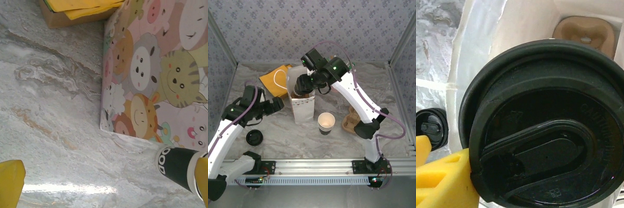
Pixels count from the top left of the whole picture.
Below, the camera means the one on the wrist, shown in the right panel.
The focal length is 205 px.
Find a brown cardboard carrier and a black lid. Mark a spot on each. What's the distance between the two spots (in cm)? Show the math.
Brown cardboard carrier: pixel (584, 35), depth ≈ 38.0 cm
Black lid: pixel (551, 142), depth ≈ 8.2 cm
Difference in the image plane ≈ 13.1 cm
Depth difference = 38.0 - 8.2 = 29.8 cm
Total distance = sqrt(difference in the image plane^2 + depth difference^2) = sqrt(13.1^2 + 29.8^2) = 32.6 cm
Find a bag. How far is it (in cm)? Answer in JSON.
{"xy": [470, 62], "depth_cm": 17.3}
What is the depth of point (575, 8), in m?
0.33
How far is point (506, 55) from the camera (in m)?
0.08
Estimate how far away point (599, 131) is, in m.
0.08
